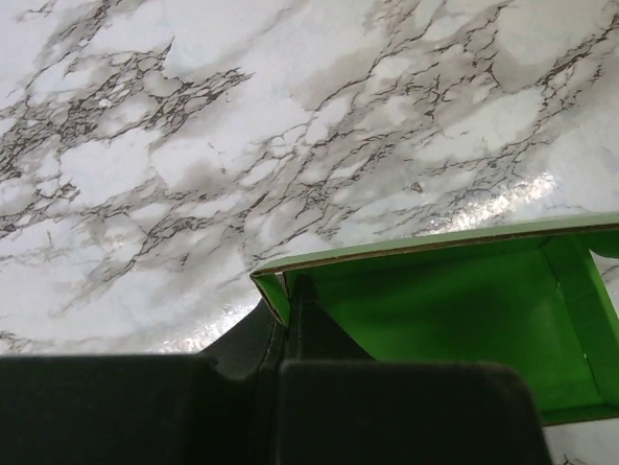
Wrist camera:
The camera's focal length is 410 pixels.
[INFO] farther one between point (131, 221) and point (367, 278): Point (131, 221).
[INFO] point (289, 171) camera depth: 22.8cm.
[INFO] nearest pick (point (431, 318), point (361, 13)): Point (431, 318).
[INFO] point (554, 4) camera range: 22.7cm.
